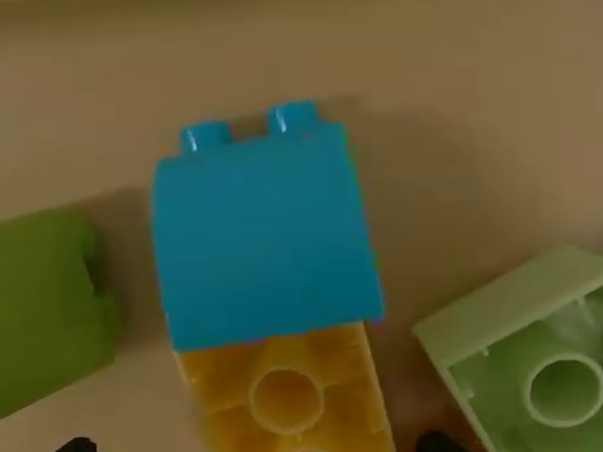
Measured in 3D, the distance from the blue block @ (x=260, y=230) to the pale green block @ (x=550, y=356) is 0.06 m.
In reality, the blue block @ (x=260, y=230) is 0.03 m wide.
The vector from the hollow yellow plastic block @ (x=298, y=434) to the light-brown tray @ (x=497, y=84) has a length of 0.08 m.
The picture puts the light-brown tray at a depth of 0.10 m.
